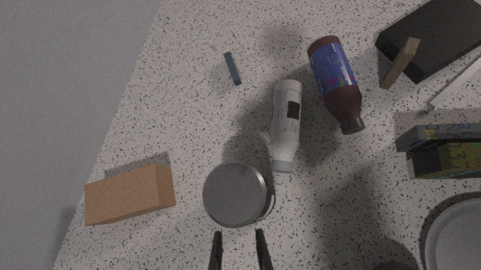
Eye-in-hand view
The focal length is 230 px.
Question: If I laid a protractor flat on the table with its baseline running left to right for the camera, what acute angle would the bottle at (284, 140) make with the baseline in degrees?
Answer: 82

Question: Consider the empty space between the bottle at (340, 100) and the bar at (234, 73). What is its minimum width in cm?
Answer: 11.8

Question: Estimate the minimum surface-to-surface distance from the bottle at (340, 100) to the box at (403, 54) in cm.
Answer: 3.8

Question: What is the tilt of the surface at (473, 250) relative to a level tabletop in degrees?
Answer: 0

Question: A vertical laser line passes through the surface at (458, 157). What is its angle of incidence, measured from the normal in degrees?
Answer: 0

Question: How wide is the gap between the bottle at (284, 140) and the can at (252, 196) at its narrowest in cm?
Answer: 1.2

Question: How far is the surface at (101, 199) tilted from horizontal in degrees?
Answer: 0

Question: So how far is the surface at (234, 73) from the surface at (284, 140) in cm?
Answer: 16.0

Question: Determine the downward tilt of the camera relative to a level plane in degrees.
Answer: 68

